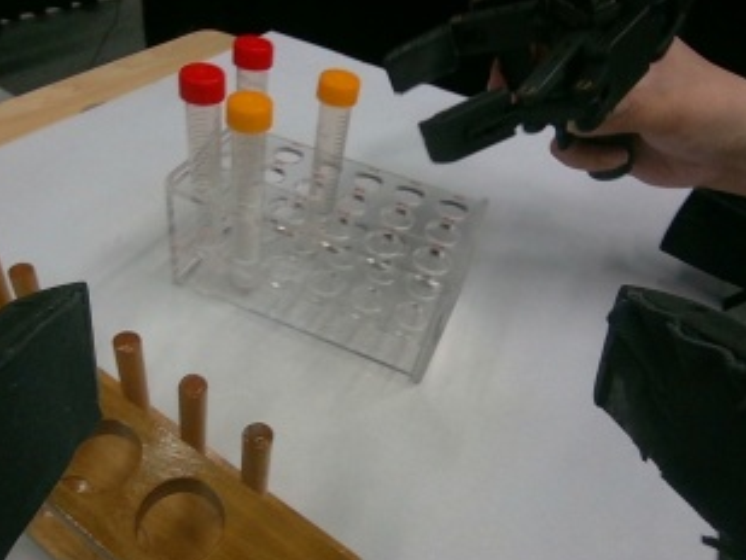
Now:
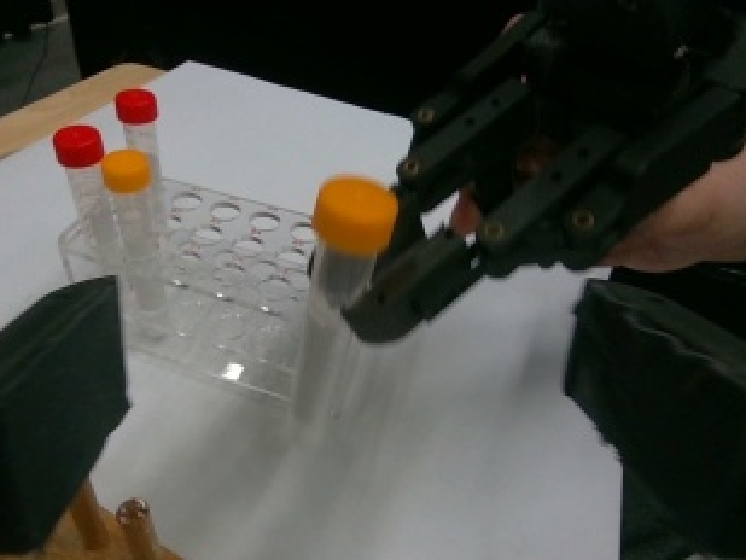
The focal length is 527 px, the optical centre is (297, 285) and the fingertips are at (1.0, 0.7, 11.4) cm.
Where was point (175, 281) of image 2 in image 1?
[279, 229]
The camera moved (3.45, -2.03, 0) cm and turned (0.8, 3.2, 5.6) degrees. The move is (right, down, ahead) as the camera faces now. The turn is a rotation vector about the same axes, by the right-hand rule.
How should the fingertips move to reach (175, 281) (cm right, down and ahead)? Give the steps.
In image 1: (279, 229)
Lens distortion: small
Without the rotation = (279, 229) rotated by (-0.8, -3.2, -5.6) degrees = (244, 240)
Parallax in x = 244 - 175 = 69 px
Pixels from centre = 244 - 297 = -53 px
Depth = (focal length * move right - pixels from centre * move ahead) / parallax = (527 * 3.45 - (-53) * 0) / 69 = (1818.15 - 0) / 69 = 1818.15 / 69 = 26.4 cm
Right of the camera = (x - centre x) * depth / focal length = (175 - 297) * 26.4 / 527 = -6.1 cm
Down from the camera = (y - centre y) * depth / focal length = (281 - 285) * 26.4 / 527 = -0.2 cm
Offset = (right, down, depth) - fingertips = (-6.1, -0.2, 26.4) - (1.0, 0.7, 11.4) = (-7.1, -0.9, 15.0) cm
Between the fingers? no
